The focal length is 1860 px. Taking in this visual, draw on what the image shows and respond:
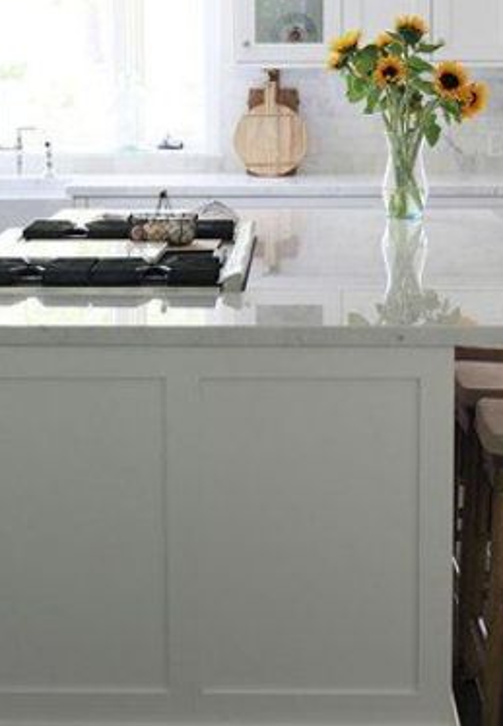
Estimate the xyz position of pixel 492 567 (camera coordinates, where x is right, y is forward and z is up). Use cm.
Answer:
(50, 385, -42)

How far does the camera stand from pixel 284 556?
3.64 meters

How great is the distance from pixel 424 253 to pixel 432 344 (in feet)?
4.08

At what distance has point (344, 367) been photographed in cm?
356

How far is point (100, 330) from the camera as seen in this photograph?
3542mm

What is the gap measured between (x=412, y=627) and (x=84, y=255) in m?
1.36

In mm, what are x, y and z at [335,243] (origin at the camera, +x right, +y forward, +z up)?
(223, 4964, 319)

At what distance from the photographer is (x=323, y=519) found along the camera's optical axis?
3629mm

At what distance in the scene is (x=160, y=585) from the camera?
3.66 m

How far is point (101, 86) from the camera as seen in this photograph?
8.22 m

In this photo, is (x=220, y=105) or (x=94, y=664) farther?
(x=220, y=105)

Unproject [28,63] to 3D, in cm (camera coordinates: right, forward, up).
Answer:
(-100, 827, 134)

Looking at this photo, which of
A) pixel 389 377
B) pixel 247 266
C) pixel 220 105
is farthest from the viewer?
pixel 220 105

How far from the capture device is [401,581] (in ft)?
11.9

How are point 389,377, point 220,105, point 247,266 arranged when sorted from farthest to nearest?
point 220,105, point 247,266, point 389,377

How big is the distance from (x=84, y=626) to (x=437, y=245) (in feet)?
5.64

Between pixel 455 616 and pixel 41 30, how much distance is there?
14.8 ft

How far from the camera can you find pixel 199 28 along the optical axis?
8.12m

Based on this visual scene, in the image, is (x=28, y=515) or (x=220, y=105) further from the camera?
(x=220, y=105)

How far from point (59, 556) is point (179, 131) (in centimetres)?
473

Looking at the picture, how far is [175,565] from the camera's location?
12.0 feet

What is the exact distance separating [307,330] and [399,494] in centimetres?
38
